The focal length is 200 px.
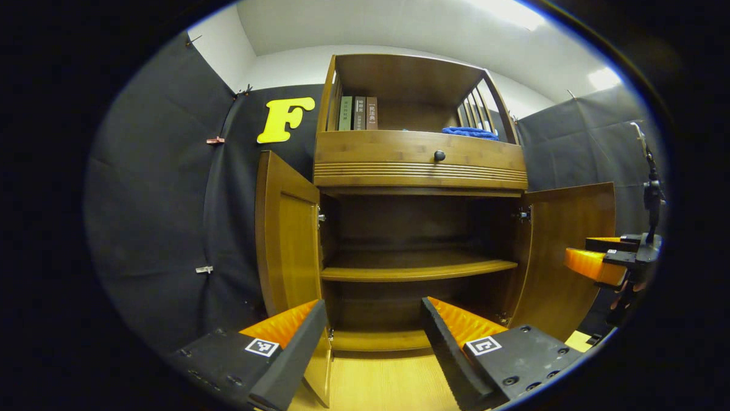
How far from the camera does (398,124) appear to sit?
0.83m

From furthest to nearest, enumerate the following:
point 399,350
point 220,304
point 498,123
point 498,123
point 220,304
point 399,350

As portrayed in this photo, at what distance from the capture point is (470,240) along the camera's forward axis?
2.463ft

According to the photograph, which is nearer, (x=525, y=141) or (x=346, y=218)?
(x=346, y=218)

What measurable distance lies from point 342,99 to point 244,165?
1.934 feet

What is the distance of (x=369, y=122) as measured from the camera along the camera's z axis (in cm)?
67.3

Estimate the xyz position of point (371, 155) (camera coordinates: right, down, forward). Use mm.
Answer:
(15, -129, 428)

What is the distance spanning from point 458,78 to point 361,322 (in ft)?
3.79

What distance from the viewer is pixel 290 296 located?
0.620ft

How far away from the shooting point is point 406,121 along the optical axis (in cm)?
83.4

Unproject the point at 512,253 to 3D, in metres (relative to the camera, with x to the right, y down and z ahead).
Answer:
(0.419, 0.152, 0.421)

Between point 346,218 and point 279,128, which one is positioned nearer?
point 346,218

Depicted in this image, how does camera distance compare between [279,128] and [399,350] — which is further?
[279,128]

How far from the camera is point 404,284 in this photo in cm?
77.1

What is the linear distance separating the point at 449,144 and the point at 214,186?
1021 mm

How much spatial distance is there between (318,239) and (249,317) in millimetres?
894

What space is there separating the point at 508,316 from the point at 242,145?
1.37 metres

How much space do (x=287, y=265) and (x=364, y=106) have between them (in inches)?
28.09

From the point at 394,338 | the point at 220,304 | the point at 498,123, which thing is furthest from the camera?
the point at 498,123

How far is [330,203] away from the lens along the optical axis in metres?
0.59

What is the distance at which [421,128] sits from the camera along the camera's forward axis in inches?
32.82

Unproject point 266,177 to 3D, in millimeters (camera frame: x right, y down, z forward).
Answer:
(-82, -27, 147)

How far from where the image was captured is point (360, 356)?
42.3 cm
